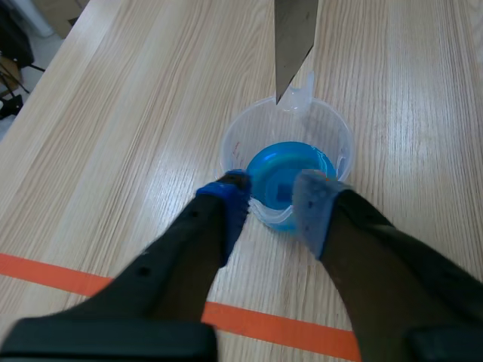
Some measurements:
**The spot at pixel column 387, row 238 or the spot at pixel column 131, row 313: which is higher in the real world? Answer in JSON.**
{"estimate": "spot at pixel column 131, row 313"}

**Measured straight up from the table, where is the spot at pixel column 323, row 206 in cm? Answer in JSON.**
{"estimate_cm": 14.2}

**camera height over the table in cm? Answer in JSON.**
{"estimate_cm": 25.6}

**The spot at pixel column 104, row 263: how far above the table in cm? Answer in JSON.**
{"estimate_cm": 0.0}

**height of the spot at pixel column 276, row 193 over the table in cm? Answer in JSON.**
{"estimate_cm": 2.3}

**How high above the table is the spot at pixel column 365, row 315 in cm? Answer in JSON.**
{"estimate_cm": 14.9}

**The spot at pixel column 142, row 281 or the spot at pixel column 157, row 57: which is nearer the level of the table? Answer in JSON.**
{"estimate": "spot at pixel column 157, row 57"}

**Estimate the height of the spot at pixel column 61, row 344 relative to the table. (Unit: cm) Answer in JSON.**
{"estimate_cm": 20.5}

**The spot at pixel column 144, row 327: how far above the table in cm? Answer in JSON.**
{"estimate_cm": 20.1}

